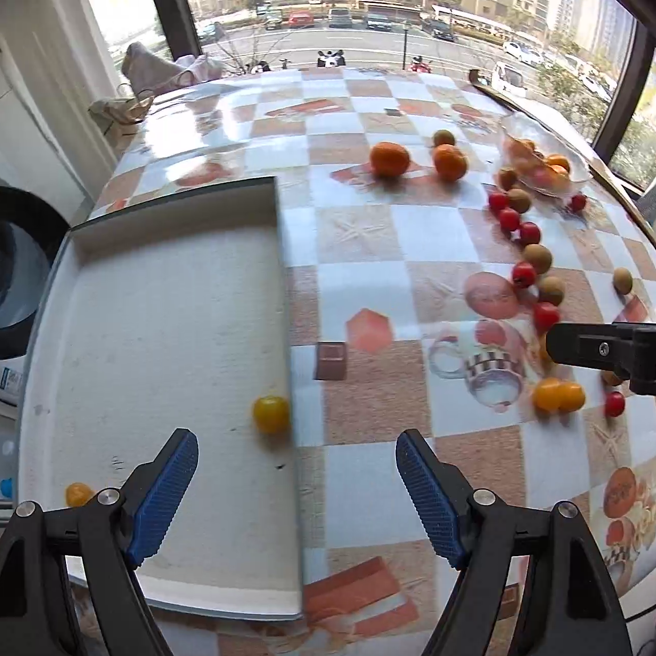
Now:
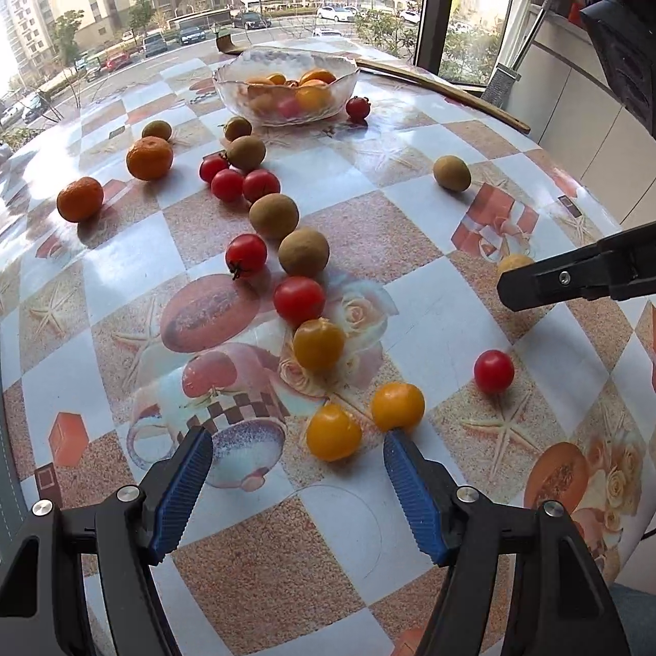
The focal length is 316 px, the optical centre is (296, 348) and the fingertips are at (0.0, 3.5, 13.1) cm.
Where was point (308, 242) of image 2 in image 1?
[560, 288]
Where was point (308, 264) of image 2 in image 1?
[556, 300]
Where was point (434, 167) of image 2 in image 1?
[615, 271]
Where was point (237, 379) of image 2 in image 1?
[506, 344]
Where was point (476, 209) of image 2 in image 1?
[627, 310]
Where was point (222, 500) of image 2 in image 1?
[480, 412]
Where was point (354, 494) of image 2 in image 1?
[544, 437]
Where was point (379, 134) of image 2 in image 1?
[587, 228]
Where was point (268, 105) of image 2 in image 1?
[527, 168]
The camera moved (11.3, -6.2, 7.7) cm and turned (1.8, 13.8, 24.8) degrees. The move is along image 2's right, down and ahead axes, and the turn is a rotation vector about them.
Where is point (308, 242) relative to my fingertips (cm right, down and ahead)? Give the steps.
Match in image 1: (560, 288)
Lens distortion: too large to triangulate
Depth by eye ≈ 14.0 cm
Right of the camera ≈ 0.5 cm
Down from the camera ≈ -4.9 cm
Offset = (right, down, depth) − fingertips = (0.5, -4.9, 14.0) − (0.0, 3.5, 13.1) = (0.5, -8.4, 0.9) cm
Between the fingers? no
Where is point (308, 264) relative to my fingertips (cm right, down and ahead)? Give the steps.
Match in image 1: (556, 300)
Lens distortion: too large to triangulate
Depth by eye ≈ 14.3 cm
Right of the camera = (x − centre x) × depth / focal length = (308 − 296) × 14.3 / 316 = 0.5 cm
Down from the camera = (y − centre y) × depth / focal length = (264 − 348) × 14.3 / 316 = -3.8 cm
Offset = (right, down, depth) − fingertips = (0.5, -3.8, 14.3) − (0.0, 3.5, 13.1) = (0.5, -7.3, 1.2) cm
Between the fingers? no
